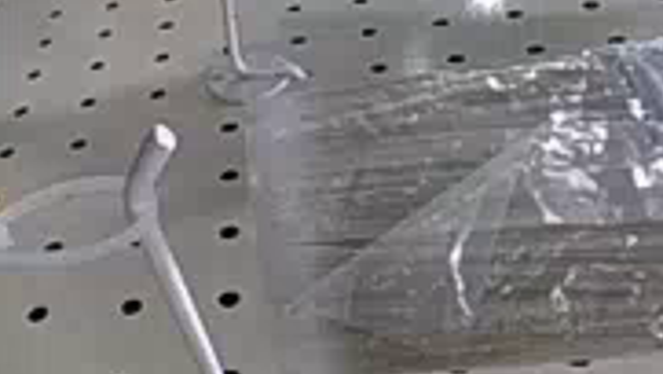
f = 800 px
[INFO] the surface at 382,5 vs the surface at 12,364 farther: the surface at 382,5
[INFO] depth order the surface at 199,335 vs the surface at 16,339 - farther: the surface at 16,339
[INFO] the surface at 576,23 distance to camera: 34.0 cm
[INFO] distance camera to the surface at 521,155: 12.0 cm
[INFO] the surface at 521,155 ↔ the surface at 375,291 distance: 2.8 cm
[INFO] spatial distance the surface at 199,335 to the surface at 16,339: 9.6 cm
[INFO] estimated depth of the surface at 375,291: 11.3 cm
